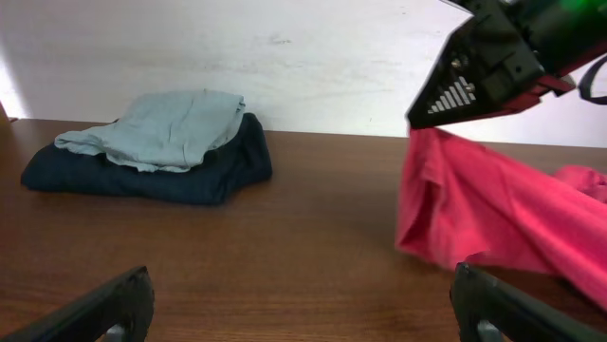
(1) In this image, should the gripper shift left or right to widen the gap between itself and the light blue-grey fabric at pixel column 177, row 123?
Solution: right
(2) From the viewpoint of the camera, is the dark blue garment at pixel column 62, row 171 to the right or left of the light blue-grey fabric at pixel column 177, row 123?
Solution: left
